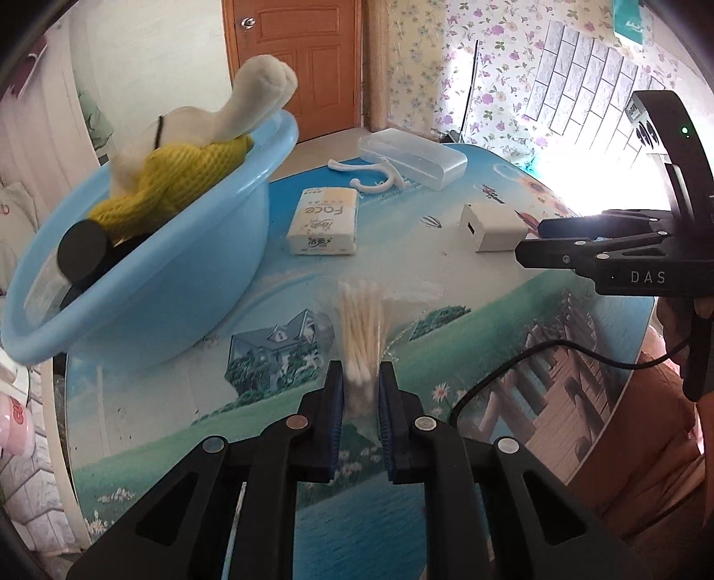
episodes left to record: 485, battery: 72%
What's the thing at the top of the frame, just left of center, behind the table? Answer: It's a brown door with a metal knob.
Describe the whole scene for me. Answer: A room with floral wallpaper has a table covered in a printed landscape with a house and grass. On the table are a light blue basin holding a plush toy and other things, a small box, a clear plastic container and a few other items. A black gripper is in the foreground, and a second black device marked DAS is held at the right.
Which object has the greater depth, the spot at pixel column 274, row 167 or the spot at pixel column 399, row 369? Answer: the spot at pixel column 399, row 369
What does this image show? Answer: A gripper holds a clear bag of thin, pale sticks over a table with a printed landscape, with a blue basin and other small items around it.
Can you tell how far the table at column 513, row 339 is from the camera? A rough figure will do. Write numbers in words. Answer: fifteen centimetres
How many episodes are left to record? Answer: 485 episodes
